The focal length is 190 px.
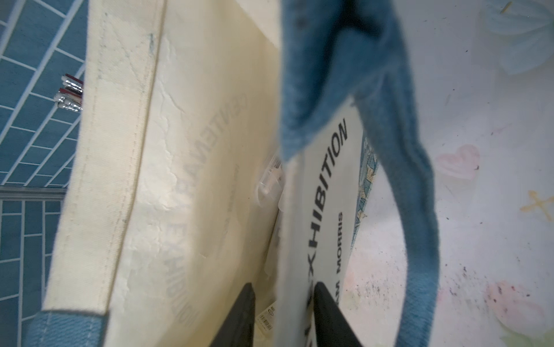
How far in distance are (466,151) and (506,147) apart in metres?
0.030

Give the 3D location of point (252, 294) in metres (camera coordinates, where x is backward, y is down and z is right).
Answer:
(-0.094, 0.052, -0.013)

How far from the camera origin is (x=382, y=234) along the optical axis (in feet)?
0.753

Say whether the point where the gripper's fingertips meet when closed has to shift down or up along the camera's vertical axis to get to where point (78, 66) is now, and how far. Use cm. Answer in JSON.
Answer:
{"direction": "up", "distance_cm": 25.2}

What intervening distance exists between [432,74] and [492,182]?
0.415 feet

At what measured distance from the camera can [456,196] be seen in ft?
0.672

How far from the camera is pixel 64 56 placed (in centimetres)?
35.2

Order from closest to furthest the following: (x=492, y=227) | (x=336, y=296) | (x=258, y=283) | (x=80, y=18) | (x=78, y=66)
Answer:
(x=336, y=296), (x=258, y=283), (x=492, y=227), (x=80, y=18), (x=78, y=66)

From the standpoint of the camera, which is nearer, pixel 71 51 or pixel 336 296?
pixel 336 296

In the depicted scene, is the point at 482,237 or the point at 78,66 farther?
the point at 78,66

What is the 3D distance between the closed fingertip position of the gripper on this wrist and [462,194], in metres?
0.222

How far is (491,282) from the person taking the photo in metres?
0.186

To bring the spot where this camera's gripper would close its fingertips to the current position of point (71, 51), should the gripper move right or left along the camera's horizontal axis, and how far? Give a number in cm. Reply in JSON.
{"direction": "left", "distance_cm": 37.2}

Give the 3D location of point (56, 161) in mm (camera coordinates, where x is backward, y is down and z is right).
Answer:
(-609, -53, -699)

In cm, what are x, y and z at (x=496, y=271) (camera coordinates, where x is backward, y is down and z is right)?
(-18.6, 8.2, 20.9)

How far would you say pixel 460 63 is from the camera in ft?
0.709

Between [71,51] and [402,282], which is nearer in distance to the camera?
[402,282]

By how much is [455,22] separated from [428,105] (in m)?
0.092

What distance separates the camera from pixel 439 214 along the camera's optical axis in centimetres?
20.9

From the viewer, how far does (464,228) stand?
0.199m

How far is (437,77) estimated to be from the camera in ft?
0.735

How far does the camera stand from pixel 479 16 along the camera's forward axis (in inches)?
8.38

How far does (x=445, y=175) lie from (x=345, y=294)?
172 mm

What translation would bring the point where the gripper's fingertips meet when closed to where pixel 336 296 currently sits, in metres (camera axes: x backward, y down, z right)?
(-0.020, 0.014, 0.033)

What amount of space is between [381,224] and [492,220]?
3.85 inches

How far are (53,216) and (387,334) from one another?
0.959 meters

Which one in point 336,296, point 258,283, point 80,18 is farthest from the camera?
point 80,18
